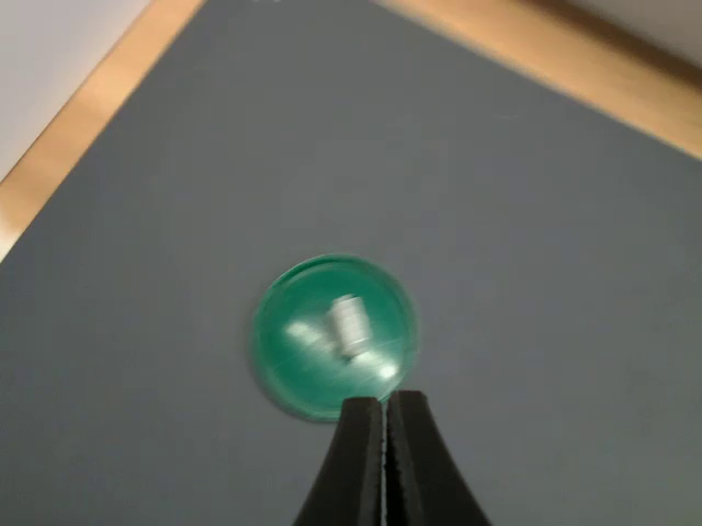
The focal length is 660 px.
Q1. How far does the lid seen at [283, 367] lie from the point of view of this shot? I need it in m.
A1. Approximately 0.353m.

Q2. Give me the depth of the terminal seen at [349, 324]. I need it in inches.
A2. Its depth is about 14.4in.

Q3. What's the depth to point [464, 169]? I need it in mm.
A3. I'd estimate 411mm.

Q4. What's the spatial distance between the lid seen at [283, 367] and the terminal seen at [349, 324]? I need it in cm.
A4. I get 4.3cm.

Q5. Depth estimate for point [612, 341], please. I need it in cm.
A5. It's about 38.2cm away.

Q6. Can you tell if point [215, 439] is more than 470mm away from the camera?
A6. no

